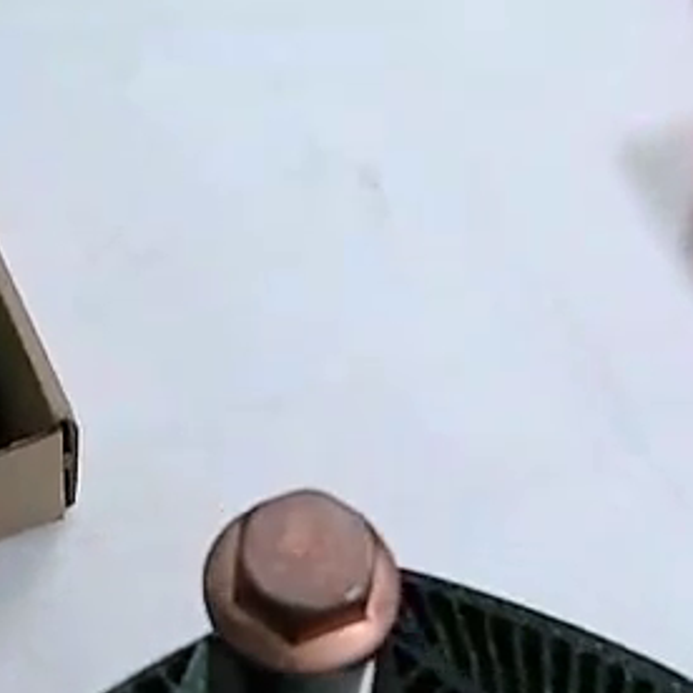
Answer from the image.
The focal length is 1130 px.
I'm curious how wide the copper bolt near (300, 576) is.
2.0 centimetres

